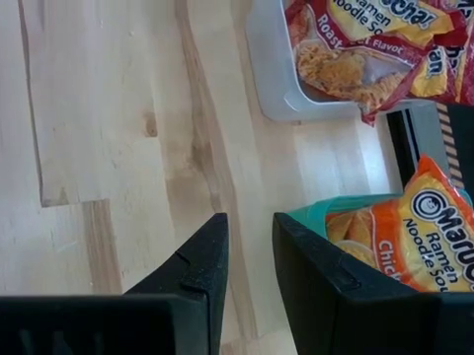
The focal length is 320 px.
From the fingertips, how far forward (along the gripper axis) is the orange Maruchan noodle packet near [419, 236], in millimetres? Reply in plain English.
Measured along the approach axis, the fingertips are short of the orange Maruchan noodle packet near [419, 236] by 109 millimetres.
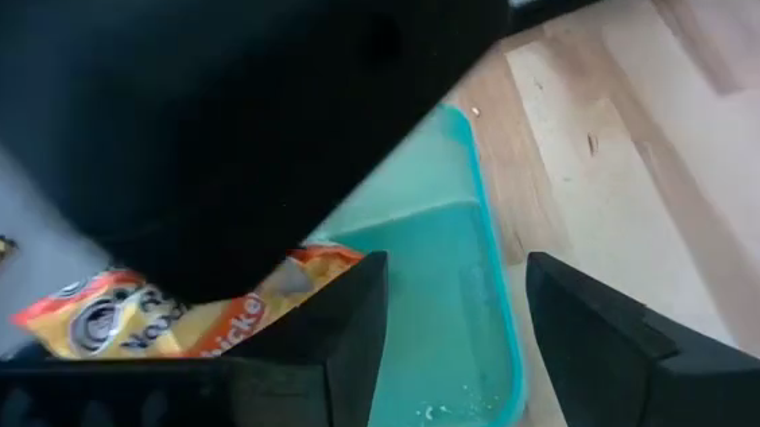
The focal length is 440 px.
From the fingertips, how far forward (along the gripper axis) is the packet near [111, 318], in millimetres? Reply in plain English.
Measured along the approach axis, the fingertips are short of the packet near [111, 318] by 47 millimetres.
